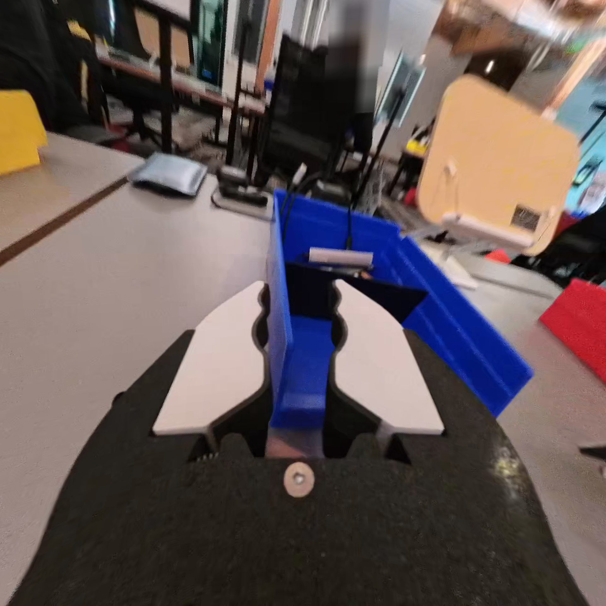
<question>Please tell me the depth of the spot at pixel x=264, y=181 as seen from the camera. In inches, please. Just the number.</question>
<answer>82.3</answer>
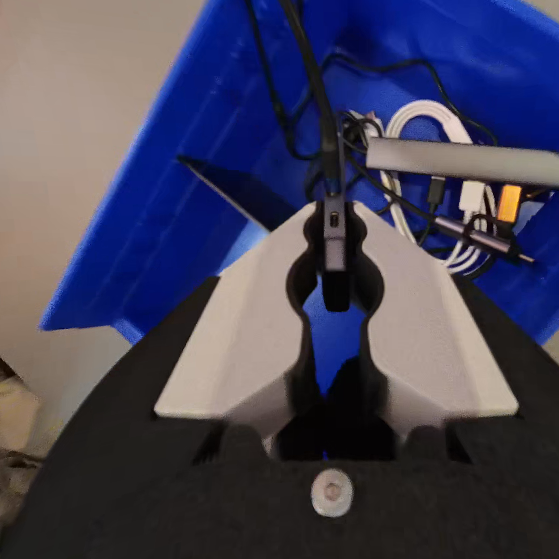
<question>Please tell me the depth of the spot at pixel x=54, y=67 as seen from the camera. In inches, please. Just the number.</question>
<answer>13.9</answer>
